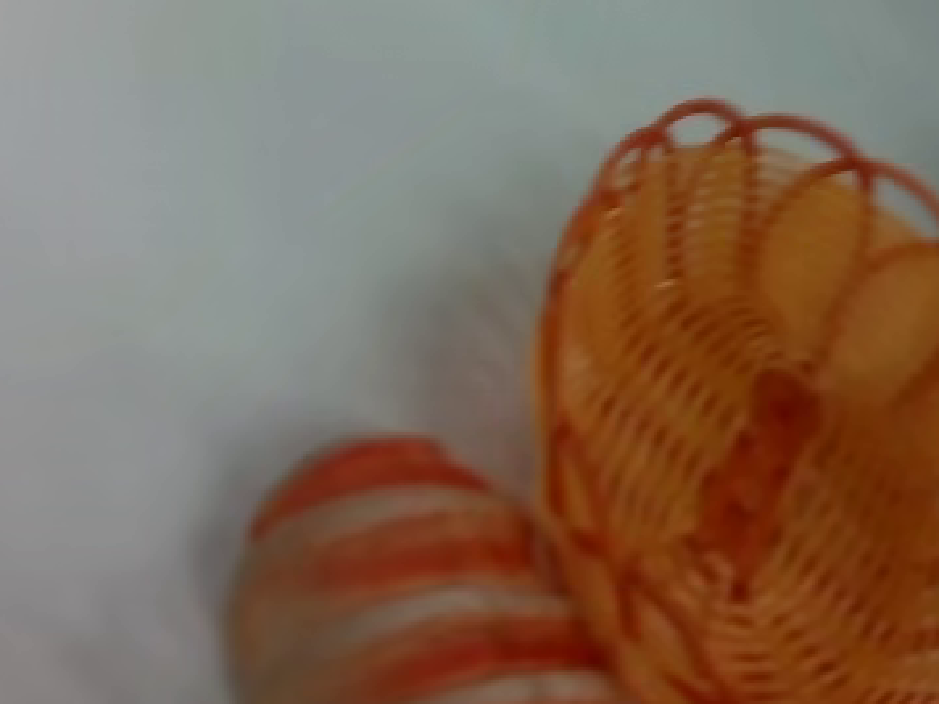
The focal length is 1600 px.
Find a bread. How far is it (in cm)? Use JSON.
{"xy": [420, 678], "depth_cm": 25.1}
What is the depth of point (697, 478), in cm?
33.4
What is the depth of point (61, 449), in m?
0.29
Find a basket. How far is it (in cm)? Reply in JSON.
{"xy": [684, 367], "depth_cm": 35.7}
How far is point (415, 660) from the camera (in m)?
0.25
